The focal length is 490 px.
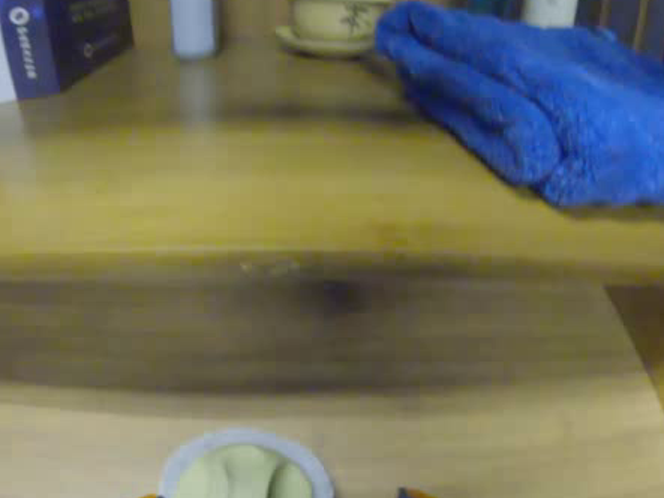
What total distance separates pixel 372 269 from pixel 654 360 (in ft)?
0.760

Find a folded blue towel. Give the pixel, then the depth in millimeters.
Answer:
(568, 114), 153 millimeters

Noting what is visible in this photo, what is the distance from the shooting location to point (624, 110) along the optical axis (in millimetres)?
156

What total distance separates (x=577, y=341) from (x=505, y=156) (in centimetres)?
17.3

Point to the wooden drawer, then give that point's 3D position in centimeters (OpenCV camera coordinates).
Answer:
(21, 467), at (-15.2, 11.8, 18.2)

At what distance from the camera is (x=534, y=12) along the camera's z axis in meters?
0.334

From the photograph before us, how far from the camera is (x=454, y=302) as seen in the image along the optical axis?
0.993ft

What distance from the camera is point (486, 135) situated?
7.36 inches

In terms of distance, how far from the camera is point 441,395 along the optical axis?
0.243 m

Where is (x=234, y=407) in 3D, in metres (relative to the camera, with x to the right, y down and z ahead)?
(-0.048, 0.089, 0.229)

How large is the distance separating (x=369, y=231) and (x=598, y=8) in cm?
35.0

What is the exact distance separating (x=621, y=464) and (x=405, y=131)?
225 millimetres

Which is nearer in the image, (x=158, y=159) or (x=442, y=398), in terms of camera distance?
(x=158, y=159)

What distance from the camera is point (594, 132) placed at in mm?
150

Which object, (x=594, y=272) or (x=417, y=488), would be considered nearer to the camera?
(x=594, y=272)

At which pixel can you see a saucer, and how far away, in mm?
[330, 48], 322 mm

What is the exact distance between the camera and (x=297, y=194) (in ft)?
0.547

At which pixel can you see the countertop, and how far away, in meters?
(216,197), 0.163 meters

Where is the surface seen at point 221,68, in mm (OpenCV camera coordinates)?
(-72, -145, 313)

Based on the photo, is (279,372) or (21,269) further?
(279,372)

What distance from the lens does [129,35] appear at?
386 mm
